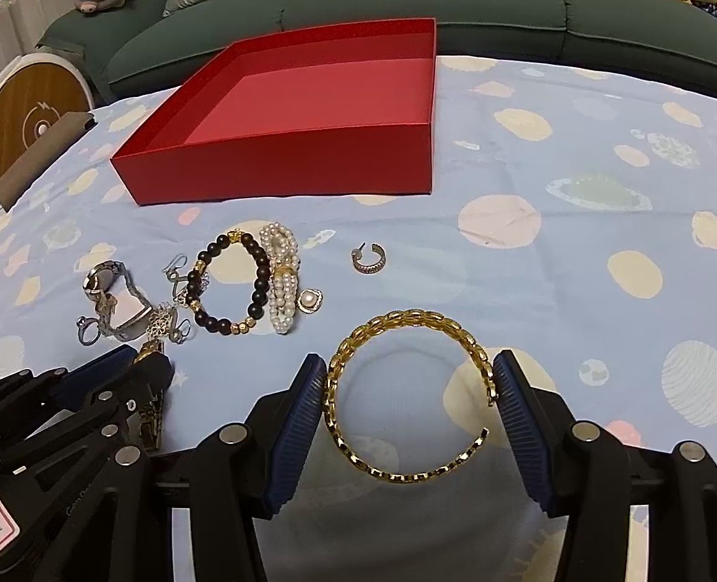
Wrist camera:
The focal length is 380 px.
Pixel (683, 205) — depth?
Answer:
18.4 cm.
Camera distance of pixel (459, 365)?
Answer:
15.9 cm.
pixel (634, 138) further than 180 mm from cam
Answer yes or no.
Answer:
Yes.
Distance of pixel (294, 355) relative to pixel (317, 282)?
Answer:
4.3 cm.
